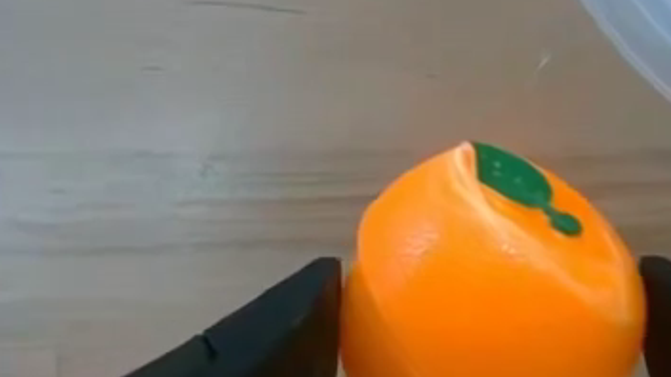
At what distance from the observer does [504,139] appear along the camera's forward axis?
126 mm

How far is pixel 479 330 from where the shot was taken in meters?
0.089

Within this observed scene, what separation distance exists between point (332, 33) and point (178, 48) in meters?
0.034

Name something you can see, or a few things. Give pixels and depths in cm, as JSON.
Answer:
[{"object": "toy orange", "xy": [487, 318], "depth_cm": 8.9}]

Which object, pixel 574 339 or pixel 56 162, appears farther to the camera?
pixel 56 162

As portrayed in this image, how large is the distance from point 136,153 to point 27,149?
2.5 centimetres

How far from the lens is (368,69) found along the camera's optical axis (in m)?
0.130

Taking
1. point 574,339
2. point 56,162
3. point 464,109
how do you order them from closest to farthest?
point 574,339 → point 464,109 → point 56,162

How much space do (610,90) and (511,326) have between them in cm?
5.9

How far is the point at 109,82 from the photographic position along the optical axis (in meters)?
0.144

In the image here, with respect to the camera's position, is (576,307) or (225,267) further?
(225,267)

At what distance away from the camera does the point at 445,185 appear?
9.7 centimetres

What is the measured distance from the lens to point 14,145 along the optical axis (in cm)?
15.1

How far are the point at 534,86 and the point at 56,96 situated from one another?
0.104 m

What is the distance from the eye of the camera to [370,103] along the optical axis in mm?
131

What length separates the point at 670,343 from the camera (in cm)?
8.5

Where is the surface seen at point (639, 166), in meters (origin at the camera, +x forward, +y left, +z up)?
(0.120, -0.063, 0.005)

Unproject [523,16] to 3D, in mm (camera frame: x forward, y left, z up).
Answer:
(121, -38, 35)
